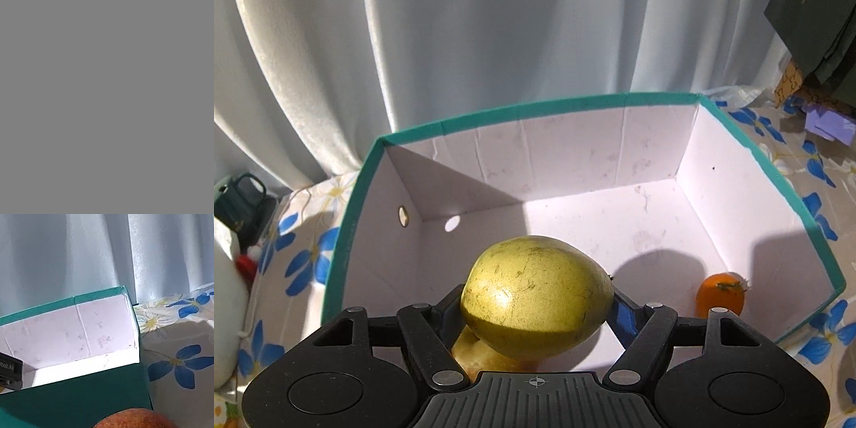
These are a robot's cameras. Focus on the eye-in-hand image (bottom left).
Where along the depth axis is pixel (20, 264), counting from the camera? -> 55.2cm
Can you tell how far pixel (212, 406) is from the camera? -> 31.7cm
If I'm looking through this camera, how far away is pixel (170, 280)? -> 60.6cm
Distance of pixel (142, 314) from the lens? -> 56.6cm
